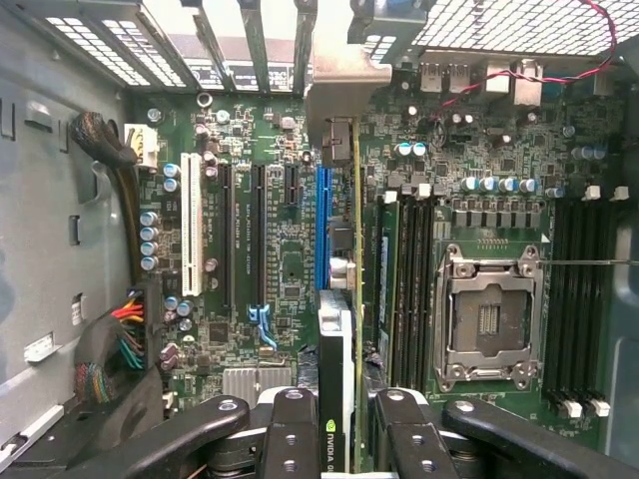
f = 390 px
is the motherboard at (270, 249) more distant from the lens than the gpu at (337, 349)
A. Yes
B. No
A. Yes
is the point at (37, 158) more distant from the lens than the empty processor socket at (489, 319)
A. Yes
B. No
B. No
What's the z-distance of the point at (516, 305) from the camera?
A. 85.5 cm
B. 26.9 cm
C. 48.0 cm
B. 26.9 cm
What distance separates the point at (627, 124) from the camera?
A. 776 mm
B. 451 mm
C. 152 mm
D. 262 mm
D. 262 mm
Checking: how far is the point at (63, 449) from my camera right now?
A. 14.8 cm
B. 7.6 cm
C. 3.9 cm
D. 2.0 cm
A. 14.8 cm
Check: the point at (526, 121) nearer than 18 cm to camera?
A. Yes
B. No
B. No
